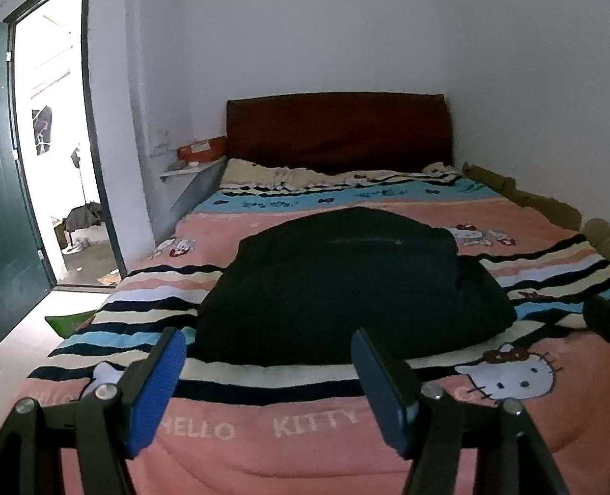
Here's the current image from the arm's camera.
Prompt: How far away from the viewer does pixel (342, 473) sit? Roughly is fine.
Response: 24 centimetres

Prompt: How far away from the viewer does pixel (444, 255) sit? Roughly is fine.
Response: 49 centimetres

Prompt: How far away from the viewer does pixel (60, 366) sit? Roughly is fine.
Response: 37 centimetres

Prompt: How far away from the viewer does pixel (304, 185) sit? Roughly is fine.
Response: 161 centimetres

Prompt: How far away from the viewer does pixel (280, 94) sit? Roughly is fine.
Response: 177 centimetres

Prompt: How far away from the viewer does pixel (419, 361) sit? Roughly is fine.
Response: 40 centimetres

